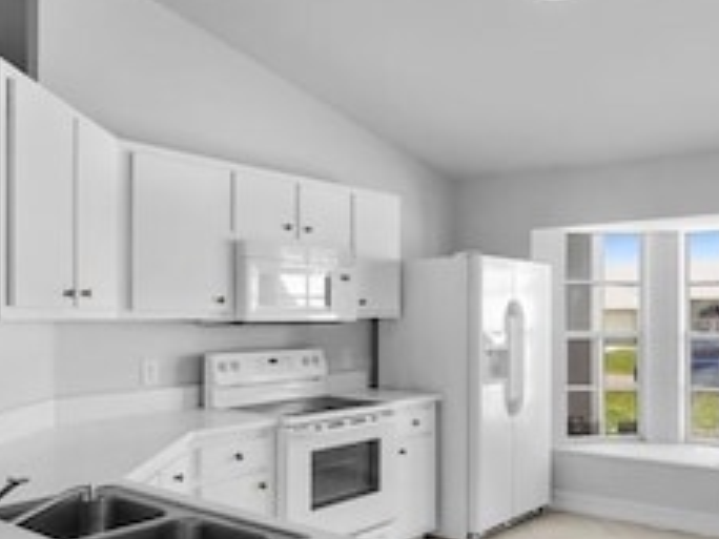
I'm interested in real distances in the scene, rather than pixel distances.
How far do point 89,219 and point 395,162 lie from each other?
2730mm

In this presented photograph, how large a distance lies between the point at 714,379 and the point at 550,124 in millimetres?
2109

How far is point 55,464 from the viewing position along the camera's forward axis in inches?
101

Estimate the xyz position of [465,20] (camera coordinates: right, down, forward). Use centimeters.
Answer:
(56, -119, 378)

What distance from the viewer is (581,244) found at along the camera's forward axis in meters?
5.45

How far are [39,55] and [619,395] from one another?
4078mm

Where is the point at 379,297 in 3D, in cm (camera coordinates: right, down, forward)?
(18, 20, 485)

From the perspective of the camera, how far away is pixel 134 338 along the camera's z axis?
393 centimetres

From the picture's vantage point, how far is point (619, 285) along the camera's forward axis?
5323 mm

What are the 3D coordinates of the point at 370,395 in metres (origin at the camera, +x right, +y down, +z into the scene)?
(0.12, 0.81, 4.80)

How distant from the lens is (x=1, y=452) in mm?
2904

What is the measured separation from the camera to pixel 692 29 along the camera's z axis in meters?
3.41

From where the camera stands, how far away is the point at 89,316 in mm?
3103

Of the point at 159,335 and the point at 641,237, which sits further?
the point at 641,237

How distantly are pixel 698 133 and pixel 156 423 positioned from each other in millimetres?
3336

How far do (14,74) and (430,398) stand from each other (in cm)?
290

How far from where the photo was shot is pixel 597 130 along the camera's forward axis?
4.57m

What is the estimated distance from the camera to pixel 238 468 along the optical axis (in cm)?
360

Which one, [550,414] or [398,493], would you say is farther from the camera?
[550,414]

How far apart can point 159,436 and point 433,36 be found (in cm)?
234
